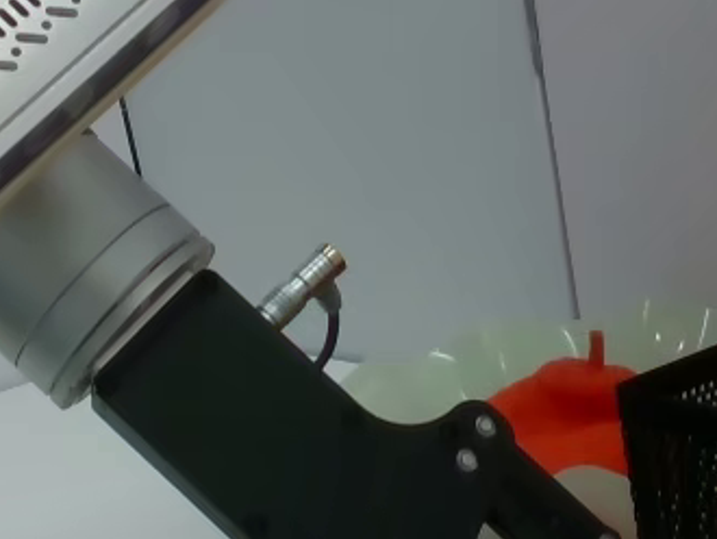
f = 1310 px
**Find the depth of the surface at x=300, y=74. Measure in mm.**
Looks like 783 millimeters.

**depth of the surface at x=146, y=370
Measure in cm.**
Its depth is about 28.0 centimeters.

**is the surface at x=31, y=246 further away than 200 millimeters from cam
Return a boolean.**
true

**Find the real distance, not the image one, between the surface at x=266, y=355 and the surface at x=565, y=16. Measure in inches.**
~14.9 inches

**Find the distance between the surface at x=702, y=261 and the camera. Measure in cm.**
It's 59.6 centimeters away.

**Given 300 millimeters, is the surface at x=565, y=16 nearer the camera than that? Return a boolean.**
false

